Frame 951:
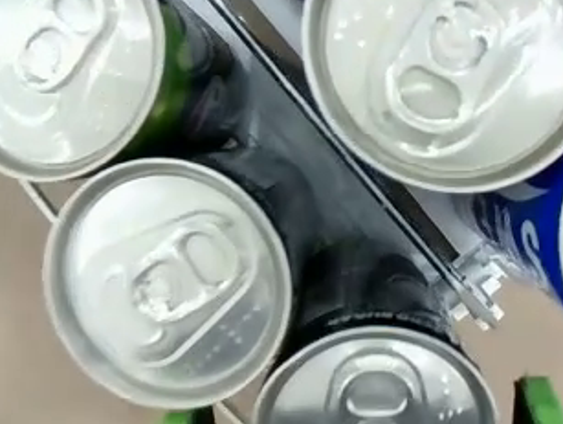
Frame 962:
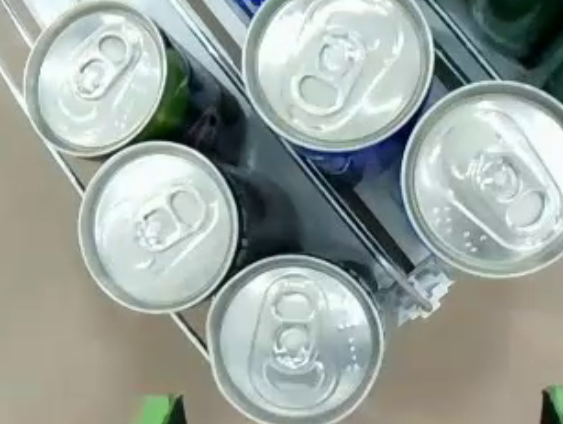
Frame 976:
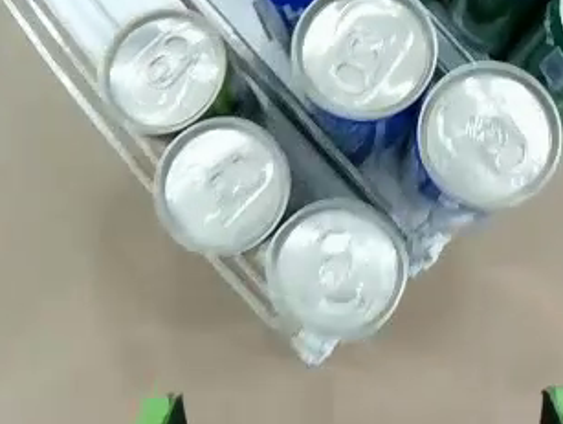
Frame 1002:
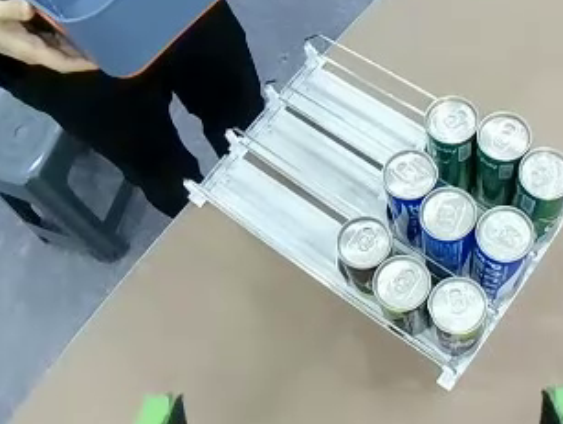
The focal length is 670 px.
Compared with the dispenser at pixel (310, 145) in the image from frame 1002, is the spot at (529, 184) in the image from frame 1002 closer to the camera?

Yes

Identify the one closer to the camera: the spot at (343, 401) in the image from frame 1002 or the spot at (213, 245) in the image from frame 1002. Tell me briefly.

The spot at (343, 401) in the image from frame 1002.

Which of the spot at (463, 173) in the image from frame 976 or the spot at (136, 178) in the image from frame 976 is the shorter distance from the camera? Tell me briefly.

the spot at (463, 173) in the image from frame 976

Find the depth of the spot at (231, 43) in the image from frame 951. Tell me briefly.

About 9.6 inches from the camera.

